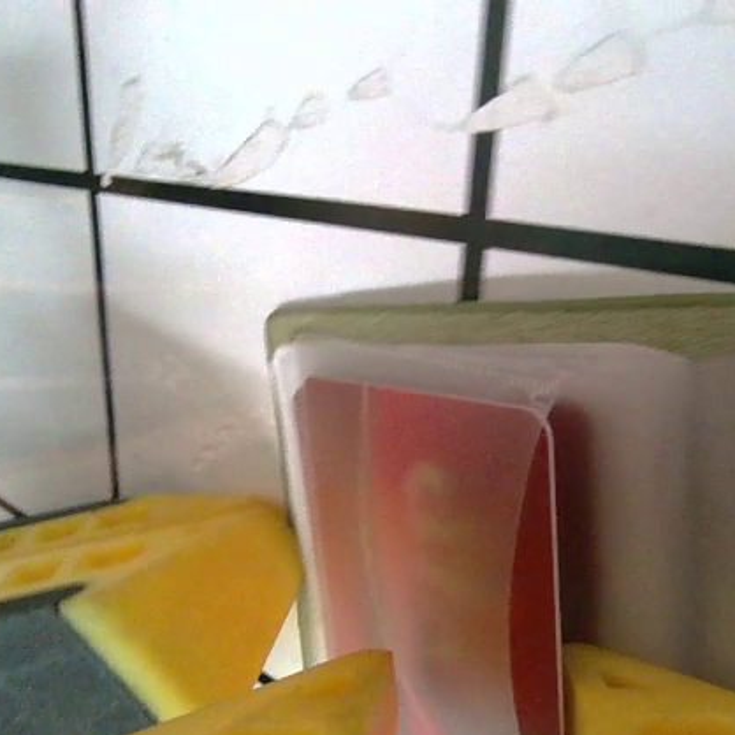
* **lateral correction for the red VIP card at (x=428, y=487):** 0.006 m to the left.
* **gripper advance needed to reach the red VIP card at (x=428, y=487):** 0.018 m.
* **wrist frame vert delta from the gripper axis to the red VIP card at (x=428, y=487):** 0.020 m up.
